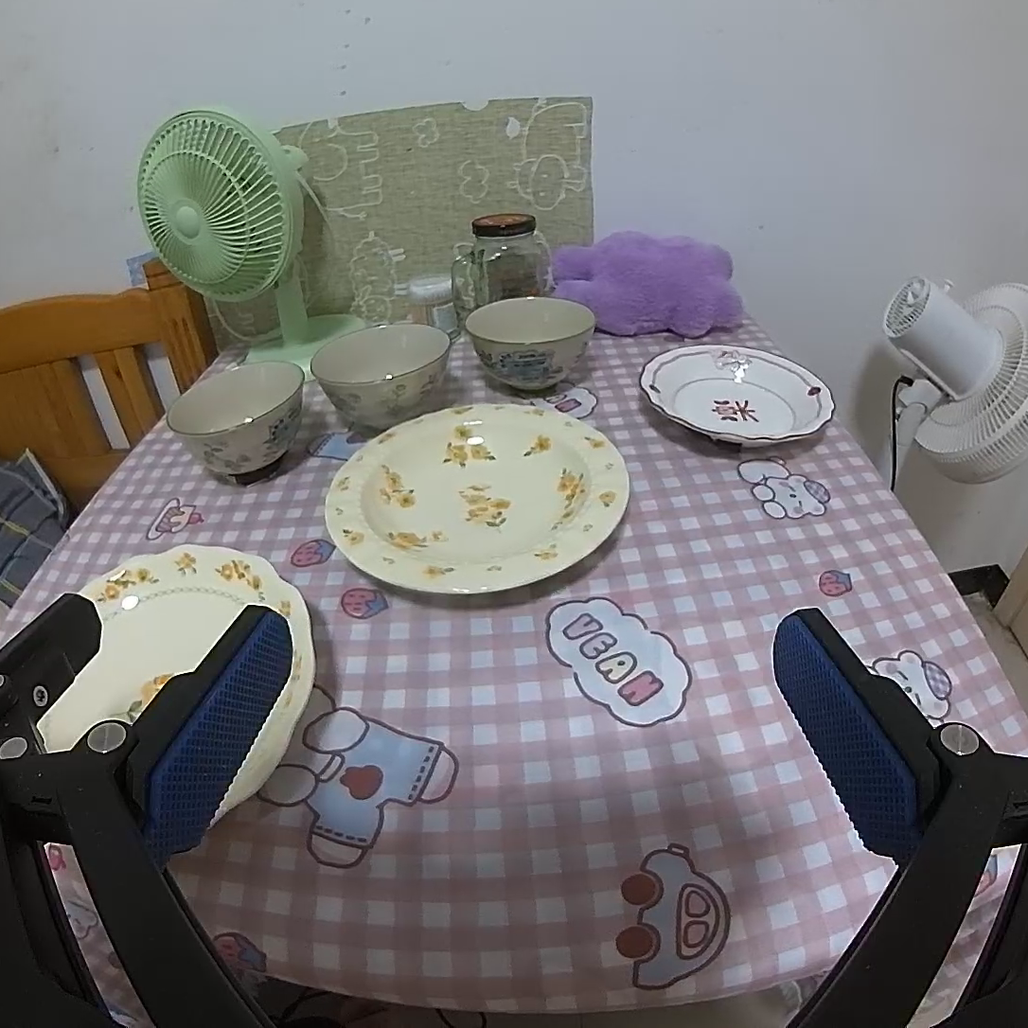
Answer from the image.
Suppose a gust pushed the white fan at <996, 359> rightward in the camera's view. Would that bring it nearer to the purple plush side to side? no
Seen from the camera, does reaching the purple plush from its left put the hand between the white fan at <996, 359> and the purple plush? no
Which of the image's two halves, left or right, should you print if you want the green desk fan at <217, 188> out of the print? right
